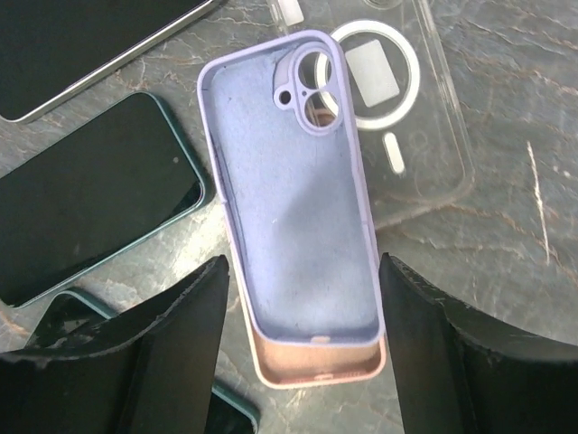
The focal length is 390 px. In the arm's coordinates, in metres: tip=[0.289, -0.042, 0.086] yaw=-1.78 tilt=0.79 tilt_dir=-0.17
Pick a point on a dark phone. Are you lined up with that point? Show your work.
Dark phone: pixel (115, 181)
Going straight down, the gripper lands at: (308, 245)
Gap right in the image ≈ -0.108 m
Gap up in the image ≈ 0.032 m
Image right, in the arm's axes = (cos(yaw), sin(yaw)) = (cos(-1.78), sin(-1.78)) = (-0.208, -0.978)
Image up, in the arm's axes = (-sin(yaw), cos(yaw)) = (0.978, -0.208)
Move = gap right × image right + gap up × image up = -0.108 × (-0.208, -0.978) + 0.032 × (0.978, -0.208) = (0.054, 0.099) m
New position = tip + move = (0.289, -0.042) + (0.054, 0.099) = (0.343, 0.057) m
Distance to move = √(0.054² + 0.099²) = 0.113 m
Lined up (within 0.02 m)? 0.113 ≥ 0.02, so no
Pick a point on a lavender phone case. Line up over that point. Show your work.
Lavender phone case: pixel (287, 169)
Going straight down, the gripper lands at: (308, 245)
Gap right in the image ≈ -0.010 m
Gap up in the image ≈ 0.039 m
Image right, in the arm's axes = (cos(yaw), sin(yaw)) = (cos(-1.78), sin(-1.78)) = (-0.208, -0.978)
Image up, in the arm's axes = (-sin(yaw), cos(yaw)) = (0.978, -0.208)
Move = gap right × image right + gap up × image up = -0.010 × (-0.208, -0.978) + 0.039 × (0.978, -0.208) = (0.040, 0.002) m
New position = tip + move = (0.289, -0.042) + (0.040, 0.002) = (0.329, -0.040) m
Distance to move = √(0.040² + 0.002²) = 0.040 m
Already lined up (within 0.02 m)? 0.040 ≥ 0.02, so no
